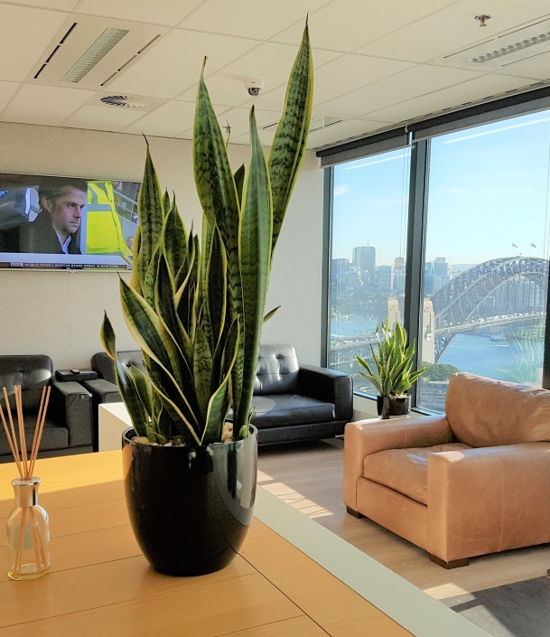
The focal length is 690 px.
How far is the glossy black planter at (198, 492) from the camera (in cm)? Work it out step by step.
Endpoints: (187, 446), (187, 577)
True size ≈ 18.4 cm
Size in pixels = 577 − 446 = 131 px
Distance from the camera = focal length × true size / size in pixels = 690 × 18.4 / 131 = 96.9 cm
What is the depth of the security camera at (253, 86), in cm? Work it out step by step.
Endpoints: (254, 78), (254, 97)
True size ≈ 11.3 cm
Size in pixels = 97 − 78 = 19 px
Distance from the camera = focal length × true size / size in pixels = 690 × 11.3 / 19 = 410.4 cm
